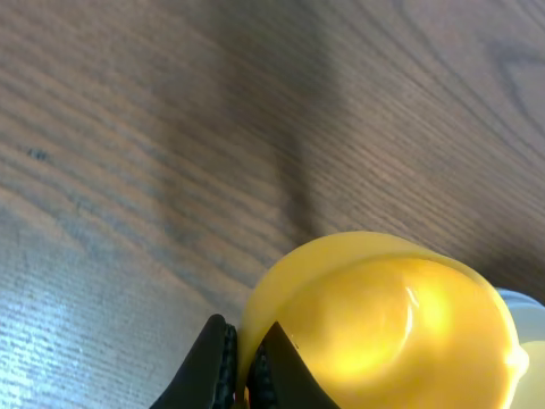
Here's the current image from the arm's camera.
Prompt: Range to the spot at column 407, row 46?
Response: ~25.8 cm

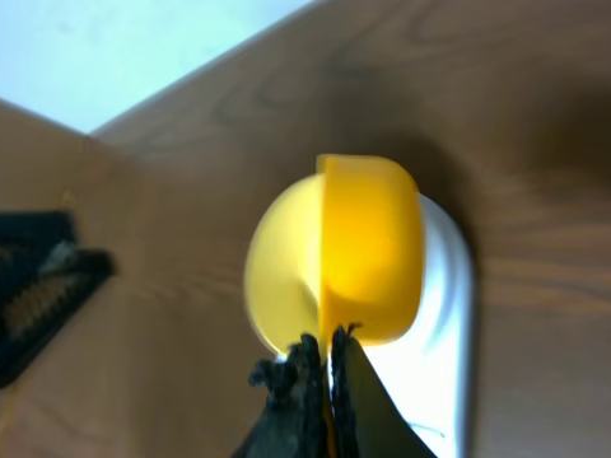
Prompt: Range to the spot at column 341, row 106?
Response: ~40.3 cm

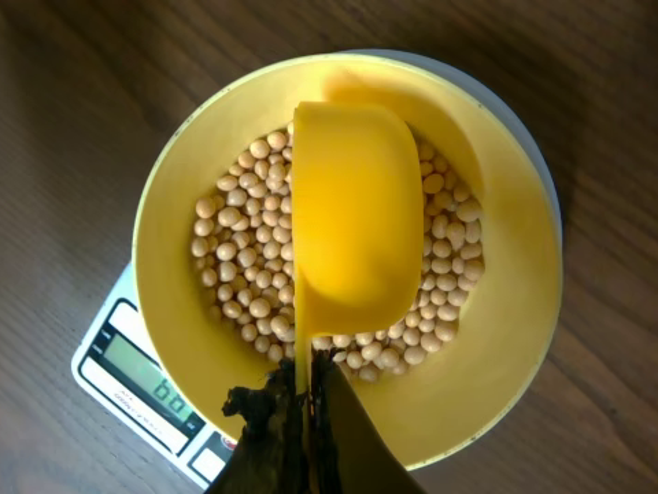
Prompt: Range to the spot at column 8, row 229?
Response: ~22.3 cm

